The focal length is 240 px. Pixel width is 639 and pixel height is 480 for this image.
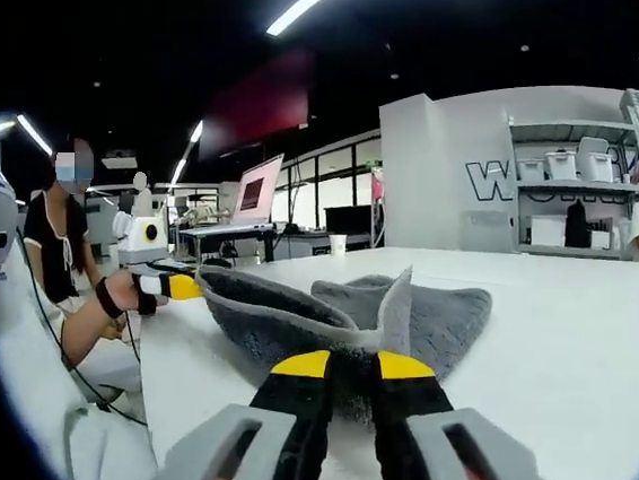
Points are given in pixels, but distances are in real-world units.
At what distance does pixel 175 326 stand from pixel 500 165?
295.1cm

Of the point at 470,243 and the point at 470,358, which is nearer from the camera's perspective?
the point at 470,358

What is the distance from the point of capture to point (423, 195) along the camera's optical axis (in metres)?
2.571

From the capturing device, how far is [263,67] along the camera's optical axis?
0.730 m

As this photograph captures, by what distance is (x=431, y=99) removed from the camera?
2463mm

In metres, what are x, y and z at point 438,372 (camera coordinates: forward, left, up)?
(0.161, -0.098, -0.113)

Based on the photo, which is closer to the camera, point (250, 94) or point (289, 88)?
point (289, 88)

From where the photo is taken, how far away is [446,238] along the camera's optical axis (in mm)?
2500

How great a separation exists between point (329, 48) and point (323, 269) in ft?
8.043

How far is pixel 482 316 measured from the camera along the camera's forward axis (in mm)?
227

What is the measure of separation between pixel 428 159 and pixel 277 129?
7.666 ft

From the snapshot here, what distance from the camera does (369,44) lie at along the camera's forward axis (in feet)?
5.898

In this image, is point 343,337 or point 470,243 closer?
point 343,337

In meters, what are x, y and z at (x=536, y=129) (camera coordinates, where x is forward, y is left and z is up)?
(1.305, -1.938, 1.051)

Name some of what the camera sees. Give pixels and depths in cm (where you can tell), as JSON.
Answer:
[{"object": "white table", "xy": [581, 346]}, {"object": "laptop", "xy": [248, 199], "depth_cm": 90.4}]

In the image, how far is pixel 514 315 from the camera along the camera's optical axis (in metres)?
0.241

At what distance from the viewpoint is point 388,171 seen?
2867 millimetres

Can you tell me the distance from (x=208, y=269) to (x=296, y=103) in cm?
62.4
